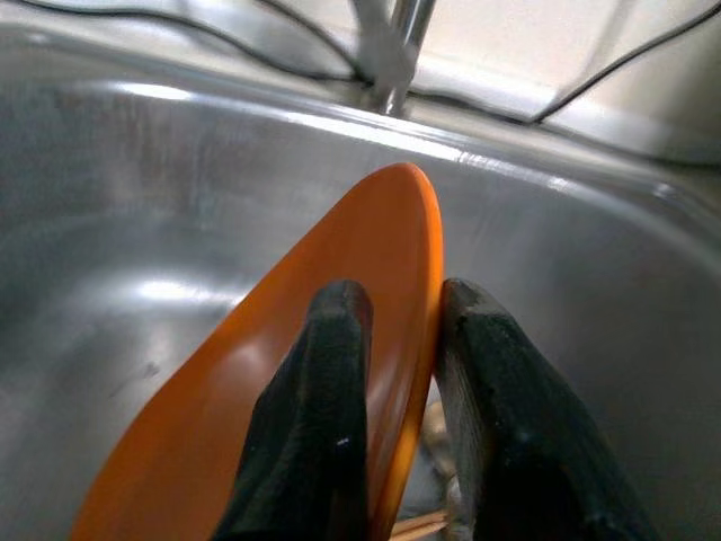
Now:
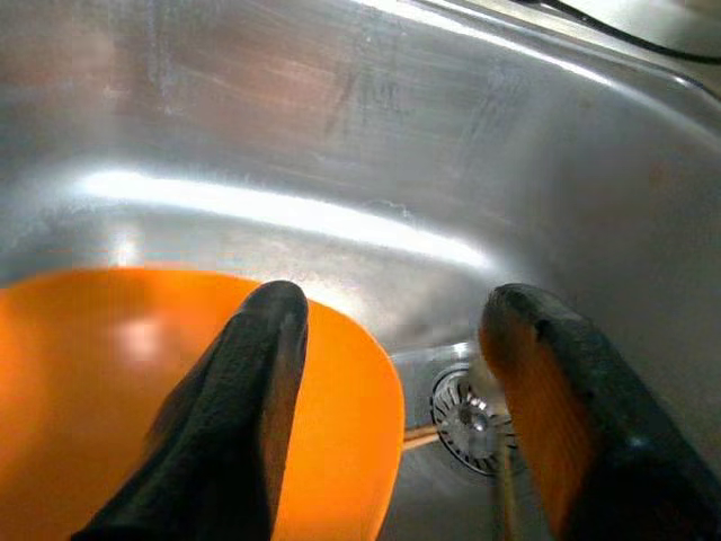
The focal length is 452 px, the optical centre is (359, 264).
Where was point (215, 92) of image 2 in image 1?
[246, 210]
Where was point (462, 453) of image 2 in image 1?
out of view
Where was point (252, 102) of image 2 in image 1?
[277, 217]
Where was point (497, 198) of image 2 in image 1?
[502, 295]
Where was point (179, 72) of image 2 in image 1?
[216, 195]
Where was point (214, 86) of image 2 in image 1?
[245, 205]
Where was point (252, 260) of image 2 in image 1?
hidden
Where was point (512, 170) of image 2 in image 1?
[513, 270]
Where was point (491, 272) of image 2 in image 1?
hidden
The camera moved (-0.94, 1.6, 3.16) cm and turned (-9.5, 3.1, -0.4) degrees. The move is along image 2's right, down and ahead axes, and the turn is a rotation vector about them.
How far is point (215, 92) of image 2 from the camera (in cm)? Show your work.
Match in image 1: (246, 210)
Lens distortion: small
With the camera's turn undone = (246, 210) rotated by (9.5, -3.1, 0.4) degrees = (216, 129)
Shift in y = 129 − 92 = 37 px
Pixels from centre = 129 − 264 = -135 px
Depth = (focal length × move down − pixels from centre × move ahead) ÷ shift = (452 × 1.6 − (-135) × 3.16) ÷ 37 = (723.2 − (-426.6)) ÷ 37 = 1149.8 ÷ 37 = 31.1 cm
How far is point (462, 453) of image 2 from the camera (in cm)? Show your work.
Match in image 1: out of view, so can't triangulate
Depth by eye ≈ 31.4 cm
